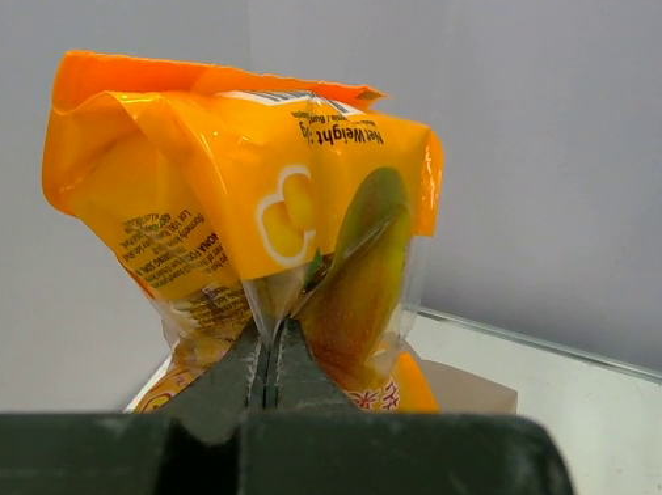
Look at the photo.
As far as I can tell, the spot at pixel (x=304, y=204) is 130 mm from the camera.
As far as I can tell, the spot at pixel (x=361, y=79) is 638 mm from the camera.
As far as I can tell, the spot at pixel (x=618, y=163) is 592 mm from the camera.
As far as I can tell, the spot at pixel (x=13, y=338) is 413 mm from the camera.
As far as I can tell, the spot at pixel (x=623, y=100) is 558 mm from the camera.
